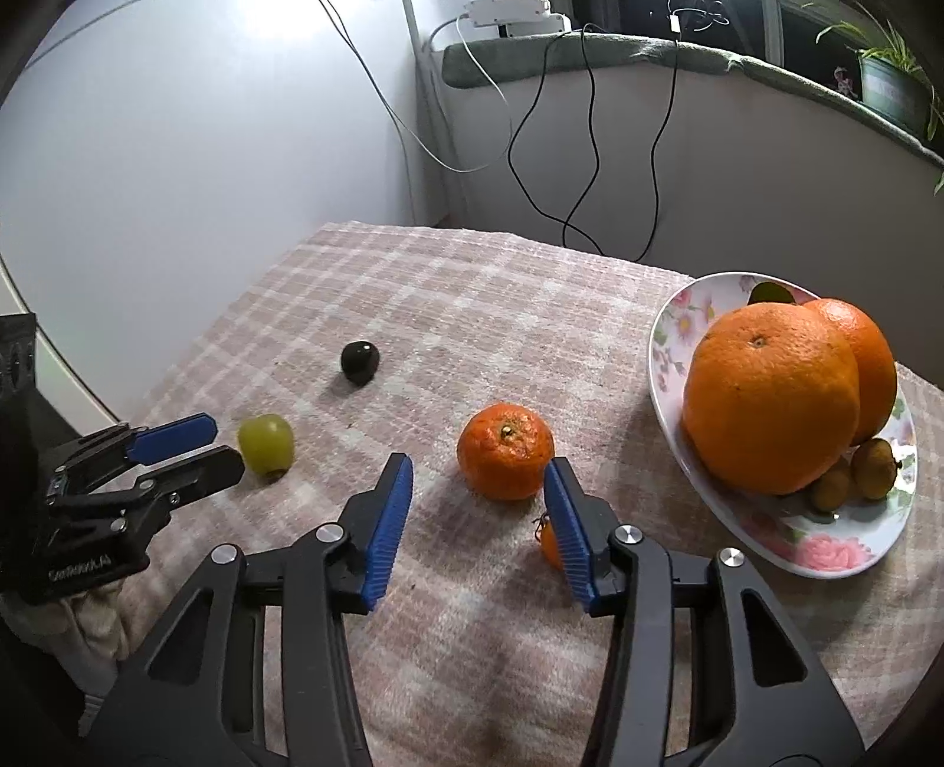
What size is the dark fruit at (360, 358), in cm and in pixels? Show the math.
Real span ≈ 2.6 cm
Edges: (360, 341), (360, 385)
Apparent span = 385 - 341 = 44 px
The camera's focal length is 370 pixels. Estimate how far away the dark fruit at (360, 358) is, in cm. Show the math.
Distance from the camera = focal length × real span / apparent span = 370 × 2.6 / 44 = 21.9 cm
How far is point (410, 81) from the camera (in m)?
0.432
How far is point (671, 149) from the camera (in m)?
0.360
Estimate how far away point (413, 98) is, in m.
0.454
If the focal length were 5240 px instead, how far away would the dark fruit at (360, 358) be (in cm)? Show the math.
Distance from the camera = focal length × real span / apparent span = 5240 × 2.6 / 44 = 309.6 cm
